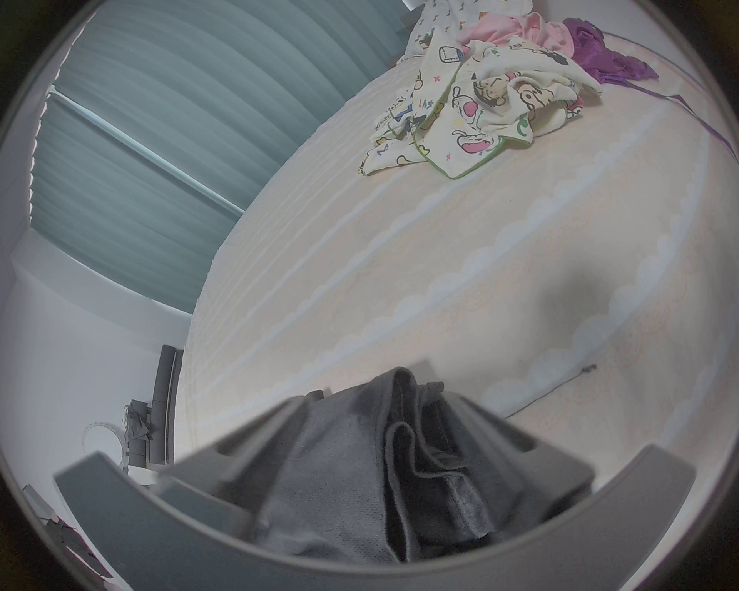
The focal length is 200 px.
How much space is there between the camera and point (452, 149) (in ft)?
0.530

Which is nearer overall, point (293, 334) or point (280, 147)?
point (293, 334)

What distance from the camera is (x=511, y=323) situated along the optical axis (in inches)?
3.82

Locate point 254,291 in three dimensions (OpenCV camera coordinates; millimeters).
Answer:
(-216, -9, 347)

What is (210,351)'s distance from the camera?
0.424m

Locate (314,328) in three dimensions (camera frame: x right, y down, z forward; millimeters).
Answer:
(-55, 32, 197)

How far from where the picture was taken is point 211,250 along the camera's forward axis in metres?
1.442

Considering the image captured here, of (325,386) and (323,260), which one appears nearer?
(325,386)

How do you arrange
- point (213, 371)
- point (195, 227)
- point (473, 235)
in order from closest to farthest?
1. point (473, 235)
2. point (213, 371)
3. point (195, 227)

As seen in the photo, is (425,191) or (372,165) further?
(372,165)

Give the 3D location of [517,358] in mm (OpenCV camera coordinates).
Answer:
(79, 33, 89)

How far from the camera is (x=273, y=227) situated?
0.441 meters

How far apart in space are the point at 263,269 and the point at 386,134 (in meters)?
0.318

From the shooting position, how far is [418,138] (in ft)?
0.614

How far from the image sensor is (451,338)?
11.5 centimetres

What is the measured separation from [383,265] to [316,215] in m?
0.191

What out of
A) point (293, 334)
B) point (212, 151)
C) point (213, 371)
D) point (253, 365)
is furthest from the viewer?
point (212, 151)

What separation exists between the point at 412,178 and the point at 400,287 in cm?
13.0

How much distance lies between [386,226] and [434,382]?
0.475 ft

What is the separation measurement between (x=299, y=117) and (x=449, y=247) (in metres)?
1.422

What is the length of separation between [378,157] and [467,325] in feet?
0.763

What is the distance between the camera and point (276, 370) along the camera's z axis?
211 millimetres

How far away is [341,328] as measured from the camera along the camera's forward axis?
17.3 centimetres
